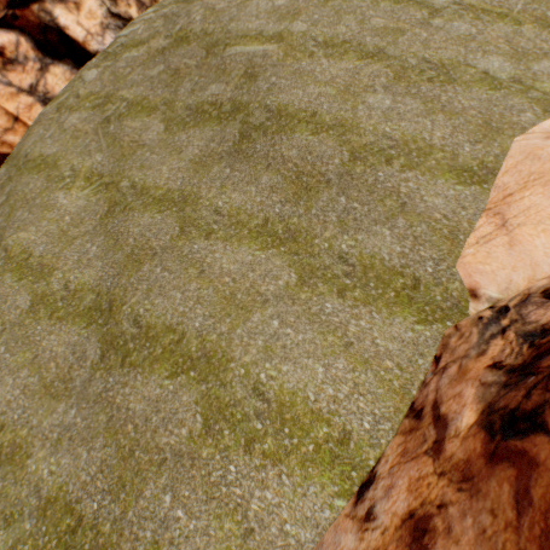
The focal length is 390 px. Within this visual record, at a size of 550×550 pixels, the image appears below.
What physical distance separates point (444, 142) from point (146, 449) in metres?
8.29

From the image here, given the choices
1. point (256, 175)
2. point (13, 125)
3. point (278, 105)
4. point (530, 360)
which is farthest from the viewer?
point (13, 125)

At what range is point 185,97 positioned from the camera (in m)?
12.1

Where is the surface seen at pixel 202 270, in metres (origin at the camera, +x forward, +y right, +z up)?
(8.08, -1.49, 0.12)

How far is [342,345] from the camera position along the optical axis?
655 centimetres

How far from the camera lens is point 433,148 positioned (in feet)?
26.9

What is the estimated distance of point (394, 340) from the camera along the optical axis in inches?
260

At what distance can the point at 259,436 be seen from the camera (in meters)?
5.85

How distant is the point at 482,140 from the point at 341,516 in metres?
7.66

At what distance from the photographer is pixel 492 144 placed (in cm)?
804

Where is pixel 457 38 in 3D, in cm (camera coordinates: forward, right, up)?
(998, 496, 644)

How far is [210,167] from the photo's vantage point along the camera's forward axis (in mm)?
9979

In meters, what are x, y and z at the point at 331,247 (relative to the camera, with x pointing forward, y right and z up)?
(7.78, 1.16, 0.58)

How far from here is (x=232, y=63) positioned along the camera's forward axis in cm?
1172

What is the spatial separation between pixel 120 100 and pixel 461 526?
49.3 feet

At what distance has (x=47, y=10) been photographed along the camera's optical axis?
15723 mm

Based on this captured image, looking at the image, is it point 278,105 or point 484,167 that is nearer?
point 484,167

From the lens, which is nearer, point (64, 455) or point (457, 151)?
point (64, 455)

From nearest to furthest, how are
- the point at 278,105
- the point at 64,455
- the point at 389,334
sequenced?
the point at 389,334, the point at 64,455, the point at 278,105

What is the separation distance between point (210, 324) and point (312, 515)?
3.41 metres

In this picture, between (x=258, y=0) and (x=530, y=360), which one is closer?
(x=530, y=360)

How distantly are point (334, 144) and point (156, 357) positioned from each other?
19.4ft

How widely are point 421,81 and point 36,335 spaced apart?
435 inches
